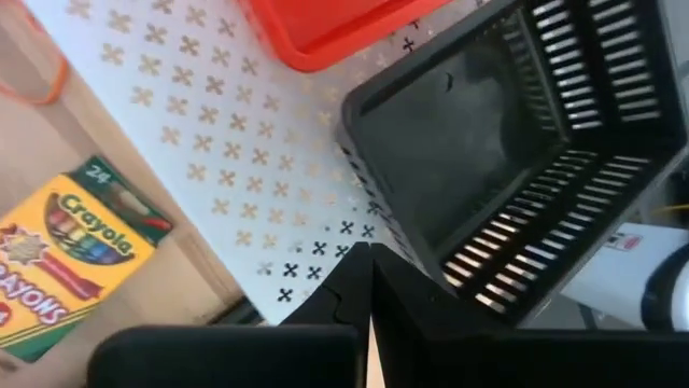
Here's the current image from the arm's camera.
How far into the scene is the surface at column 309, row 259, counting from the camera? A rough figure will do.
15 cm

Which of the surface at column 162, row 216 or the surface at column 417, row 291 is the shorter distance from the camera?
the surface at column 417, row 291

From where this photo was taken, how far away is the surface at column 18, row 28? A rough figure will do.
21 cm

I wonder if the surface at column 311, row 209 is further away from the camera than the surface at column 124, row 68.
yes

Find out if the surface at column 261, row 244 is farther than 7.8 cm from the camera
yes

How far off is the surface at column 417, row 291 from the surface at column 162, row 216? A rough figure will do.
23 cm

